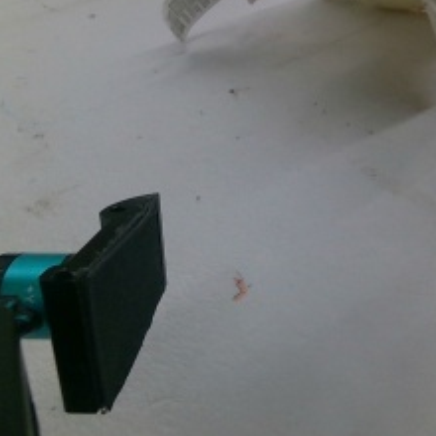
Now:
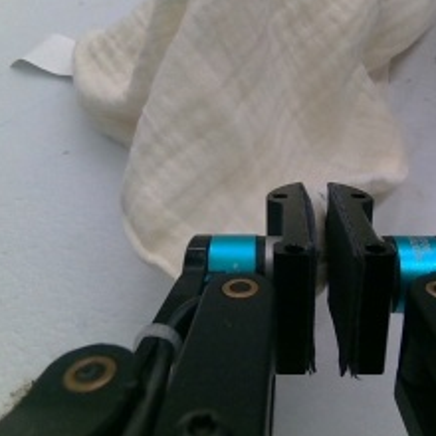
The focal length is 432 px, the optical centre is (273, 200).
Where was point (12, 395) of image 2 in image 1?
hidden
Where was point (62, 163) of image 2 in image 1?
[136, 144]
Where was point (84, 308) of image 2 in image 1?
hidden
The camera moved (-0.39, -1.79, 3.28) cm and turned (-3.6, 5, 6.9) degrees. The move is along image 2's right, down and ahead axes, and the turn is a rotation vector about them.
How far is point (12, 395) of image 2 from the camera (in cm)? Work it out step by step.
In image 1: hidden, so can't triangulate
Estimated depth ~ 13.6 cm
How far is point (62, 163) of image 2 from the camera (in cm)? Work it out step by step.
In image 1: (136, 144)
Lens distortion: small
With the camera's turn undone = (136, 144) rotated by (3.6, -5, -6.9) degrees = (84, 134)
Disparity in y = 134 - 163 = -29 px
Pixels from centre = 134 - 200 = -66 px
Depth = (focal length * move down - pixels from centre * move ahead) / disparity = (432 * (-1.79) - (-66) * 3.28) / (-29) = (-773.28 - (-216.48)) / (-29) = -556.8 / (-29) = 19.2 cm
